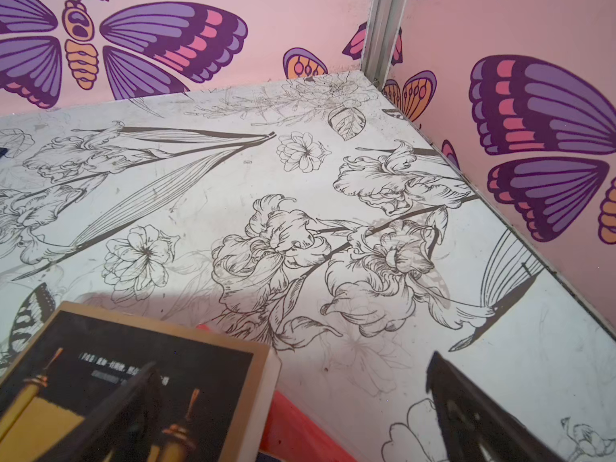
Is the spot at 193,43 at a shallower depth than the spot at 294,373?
no

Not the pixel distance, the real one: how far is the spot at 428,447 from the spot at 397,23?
around 46.1 centimetres

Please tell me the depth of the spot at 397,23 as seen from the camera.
around 39.2 centimetres

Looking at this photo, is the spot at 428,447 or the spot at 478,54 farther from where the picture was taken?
the spot at 478,54

